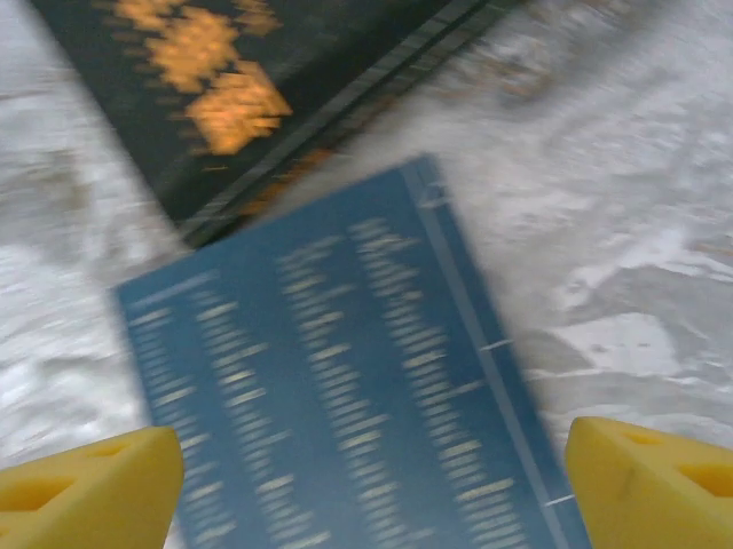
Estimate how far from the lens the black book seen at (229, 103) is. In centimeters, please.
15.8 cm.

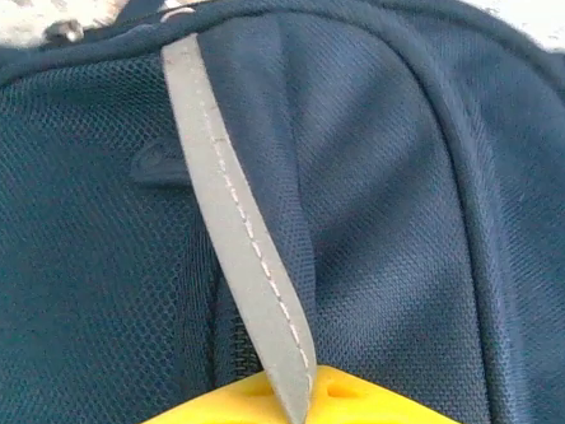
Estimate how far from the lens the grey reflective strip seen at (229, 232) is. In centimeters, please.
8.0 cm.

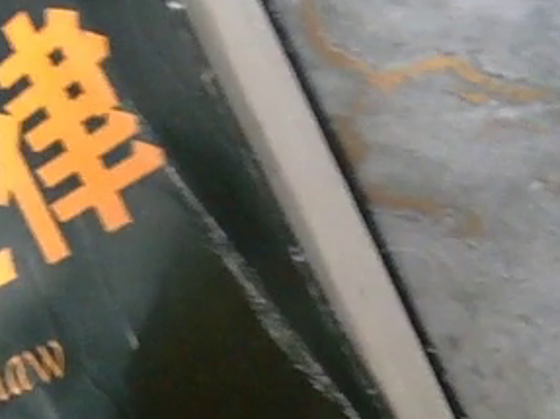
Estimate how far from the lens the point at (239, 115) is. In centimeters, please.
9.3 cm.

